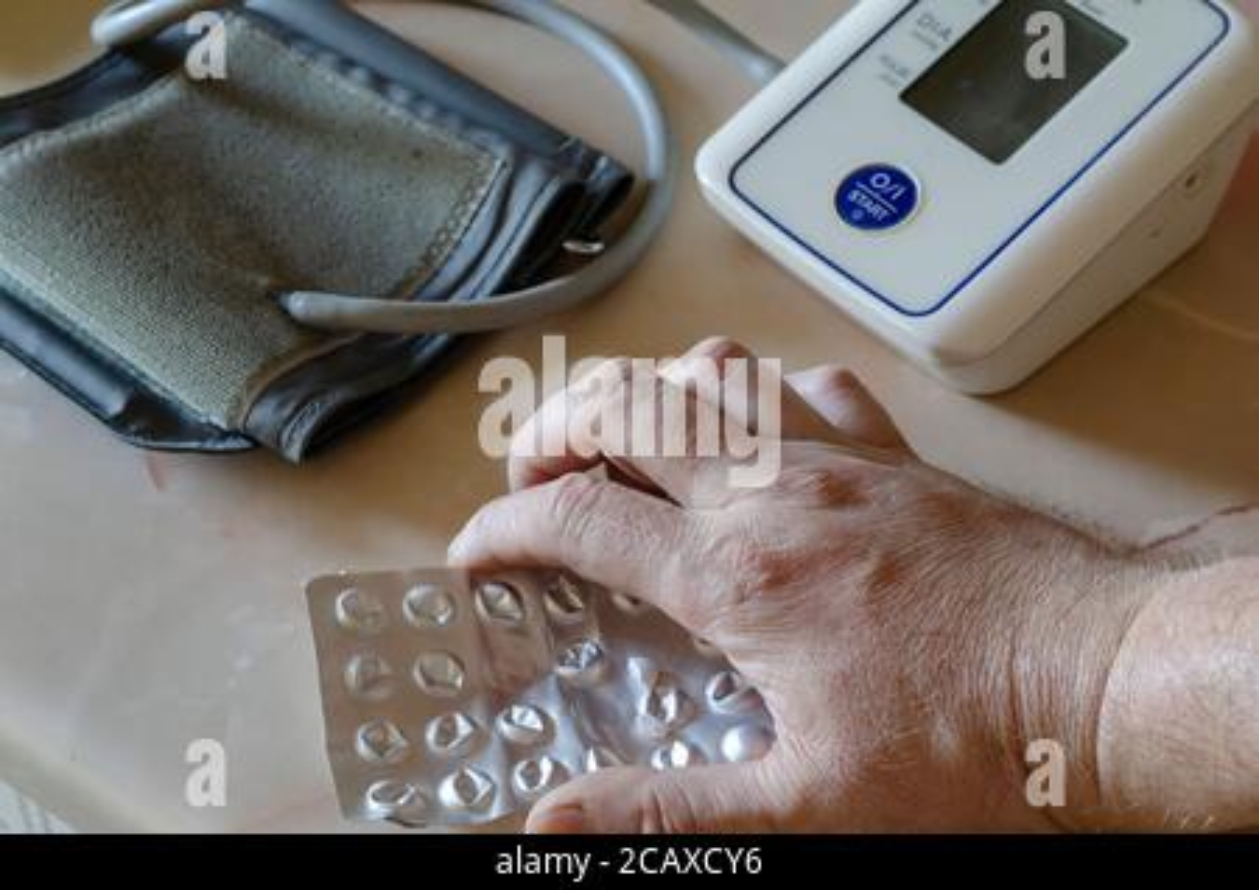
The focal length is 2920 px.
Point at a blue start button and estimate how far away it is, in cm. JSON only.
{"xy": [877, 197], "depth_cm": 67.3}
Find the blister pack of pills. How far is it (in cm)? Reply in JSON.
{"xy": [510, 692], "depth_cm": 62.9}
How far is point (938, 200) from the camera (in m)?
0.67
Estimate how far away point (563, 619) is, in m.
0.64
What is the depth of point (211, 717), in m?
0.64
